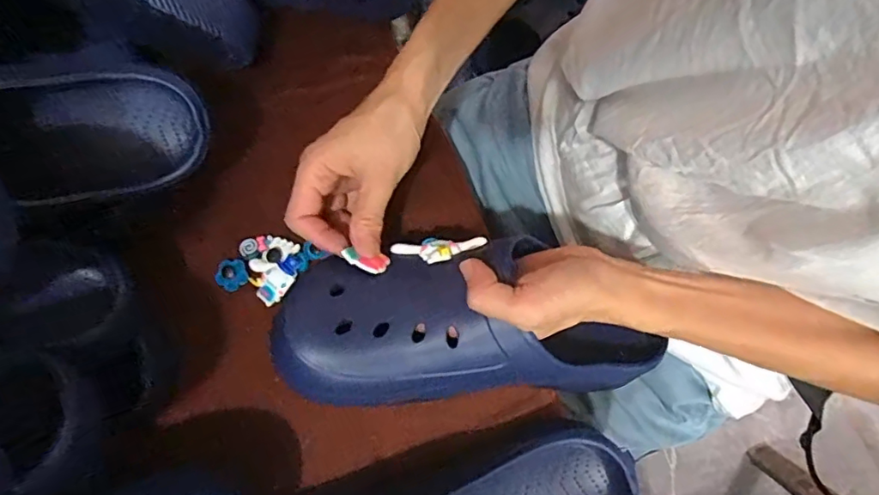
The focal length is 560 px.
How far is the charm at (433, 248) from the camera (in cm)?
37.7
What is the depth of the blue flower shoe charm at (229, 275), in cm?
43.3
